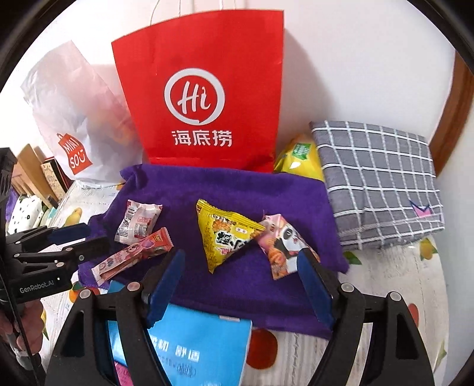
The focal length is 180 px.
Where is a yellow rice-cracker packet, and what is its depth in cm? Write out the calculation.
Location: (226, 232)
Endpoints: (198, 201), (237, 249)
Span in pixels = √((237 - 198)² + (249 - 201)²) = 62 px
Real span ≈ 6.5 cm
Distance = focal length × real span / span in pixels = 180 × 6.5 / 62 = 18.9 cm
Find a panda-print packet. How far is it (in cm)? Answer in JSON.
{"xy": [280, 241], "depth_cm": 18.6}
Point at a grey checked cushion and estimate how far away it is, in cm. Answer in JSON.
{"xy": [379, 172], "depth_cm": 26.1}
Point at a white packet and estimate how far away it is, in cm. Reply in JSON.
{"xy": [139, 221], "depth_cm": 23.9}
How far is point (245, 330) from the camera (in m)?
0.13
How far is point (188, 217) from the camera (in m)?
0.27
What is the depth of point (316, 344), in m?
0.15
